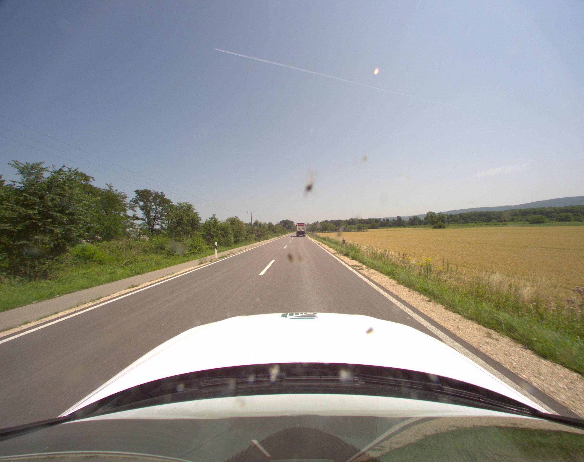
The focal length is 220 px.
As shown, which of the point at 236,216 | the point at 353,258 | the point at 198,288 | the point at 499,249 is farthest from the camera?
the point at 236,216

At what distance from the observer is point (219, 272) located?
8.83 meters

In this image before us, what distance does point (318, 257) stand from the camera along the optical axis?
1258 centimetres

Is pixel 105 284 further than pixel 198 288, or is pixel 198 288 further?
pixel 105 284

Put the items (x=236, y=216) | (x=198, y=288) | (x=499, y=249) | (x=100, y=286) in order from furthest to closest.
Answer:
(x=236, y=216) > (x=499, y=249) > (x=100, y=286) > (x=198, y=288)

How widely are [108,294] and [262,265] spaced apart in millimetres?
5493

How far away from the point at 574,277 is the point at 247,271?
1281 centimetres

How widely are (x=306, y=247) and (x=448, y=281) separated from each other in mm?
12915

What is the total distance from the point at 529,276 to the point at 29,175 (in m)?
24.3

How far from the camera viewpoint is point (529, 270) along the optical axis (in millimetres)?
9867

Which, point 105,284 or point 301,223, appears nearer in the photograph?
point 105,284

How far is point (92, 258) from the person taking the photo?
21521 millimetres

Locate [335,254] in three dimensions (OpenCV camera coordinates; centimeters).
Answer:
(260, 158, 1429)

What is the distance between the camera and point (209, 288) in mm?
6197

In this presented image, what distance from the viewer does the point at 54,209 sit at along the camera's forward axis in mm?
11914

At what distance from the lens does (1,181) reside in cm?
2287

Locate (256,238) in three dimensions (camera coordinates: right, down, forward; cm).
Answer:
(-792, 183, 4414)

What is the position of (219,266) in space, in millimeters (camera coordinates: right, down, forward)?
(-3787, 1777, 10781)

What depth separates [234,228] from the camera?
3200cm

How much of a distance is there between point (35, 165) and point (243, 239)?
79.6ft

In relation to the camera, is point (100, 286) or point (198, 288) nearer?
point (198, 288)

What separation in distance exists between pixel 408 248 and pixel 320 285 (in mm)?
19025

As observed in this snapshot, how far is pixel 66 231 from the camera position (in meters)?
13.1
